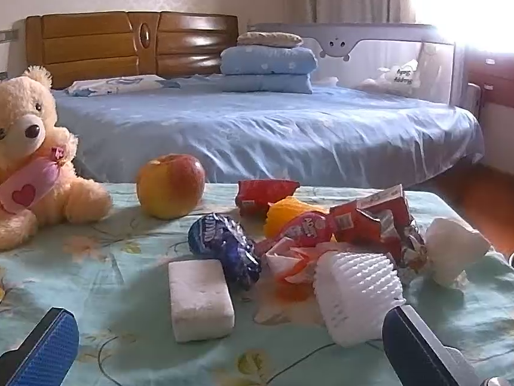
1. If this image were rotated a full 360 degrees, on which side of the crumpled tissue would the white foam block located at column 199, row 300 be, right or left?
left
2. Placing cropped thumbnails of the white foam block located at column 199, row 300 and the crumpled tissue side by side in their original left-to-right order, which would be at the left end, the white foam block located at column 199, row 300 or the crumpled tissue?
the white foam block
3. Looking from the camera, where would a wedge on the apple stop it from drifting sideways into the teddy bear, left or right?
left
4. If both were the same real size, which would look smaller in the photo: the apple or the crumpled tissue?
the apple
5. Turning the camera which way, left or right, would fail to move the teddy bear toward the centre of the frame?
right
